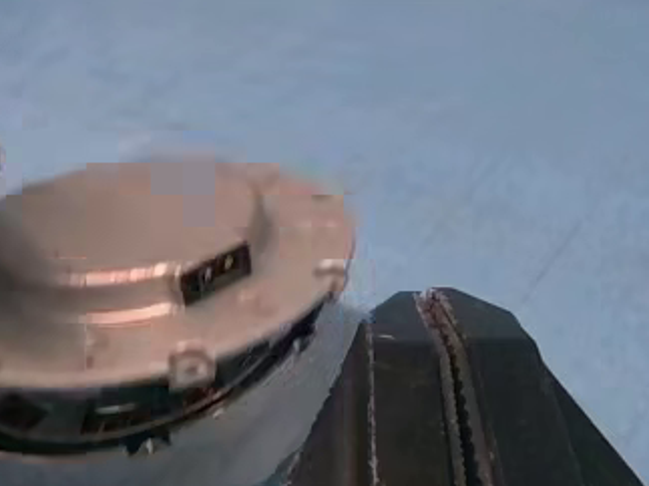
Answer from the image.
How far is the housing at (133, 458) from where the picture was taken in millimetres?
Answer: 147
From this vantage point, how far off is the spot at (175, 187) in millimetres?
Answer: 177
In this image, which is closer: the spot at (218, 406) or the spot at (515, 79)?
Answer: spot at (218, 406)
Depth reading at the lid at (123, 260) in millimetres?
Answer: 154
